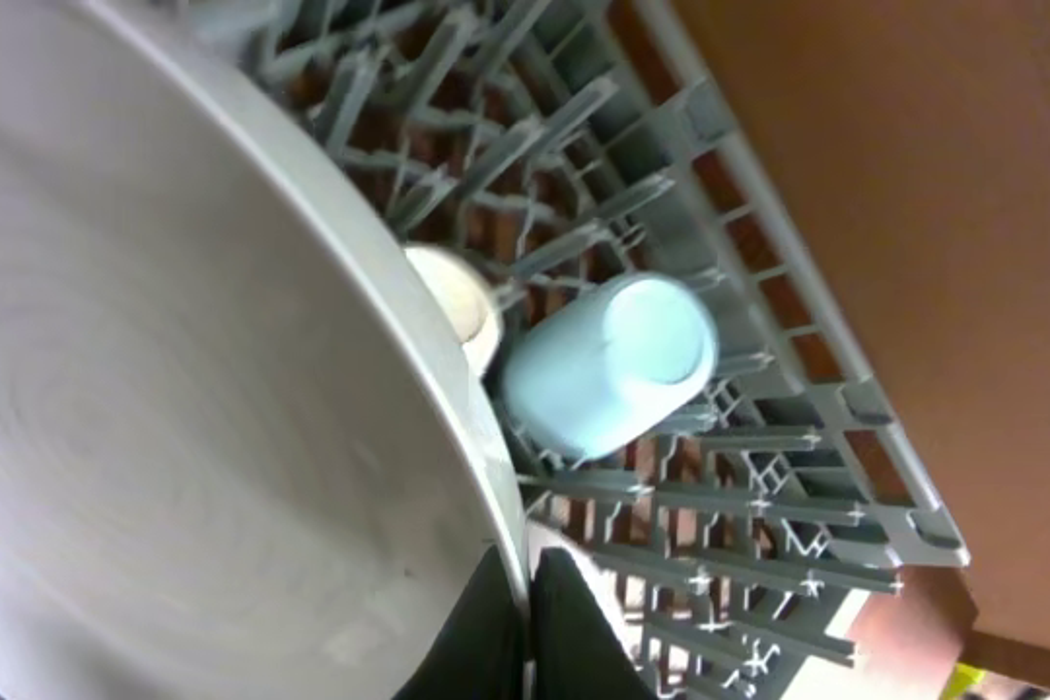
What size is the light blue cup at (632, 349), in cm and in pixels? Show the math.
True size: about 10.0 cm
Edge pixels: (525, 425), (699, 303)
Size in the image = sqrt((699 - 525)^2 + (425 - 303)^2) = 213 px
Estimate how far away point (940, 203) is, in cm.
39.5
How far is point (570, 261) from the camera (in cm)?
38.3
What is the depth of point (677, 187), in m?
0.37
